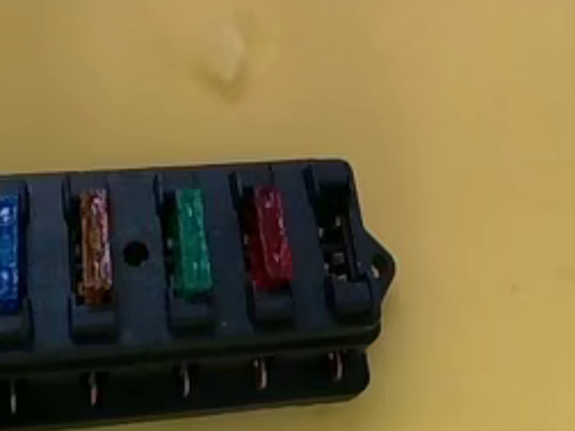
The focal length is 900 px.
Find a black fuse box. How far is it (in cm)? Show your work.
Pixel: (211, 288)
Edges: (168, 169), (181, 413)
Size in pixels = √((181 - 168)² + (413 - 169)²) = 244 px
Real size ≈ 4.6 cm
Depth = focal length · real size / size in pixels = 900 · 4.6 / 244 = 17.0 cm
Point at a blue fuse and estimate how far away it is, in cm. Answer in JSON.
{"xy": [3, 277], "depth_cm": 16.3}
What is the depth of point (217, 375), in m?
0.17
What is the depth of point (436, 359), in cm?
18.5
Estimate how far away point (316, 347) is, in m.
0.17
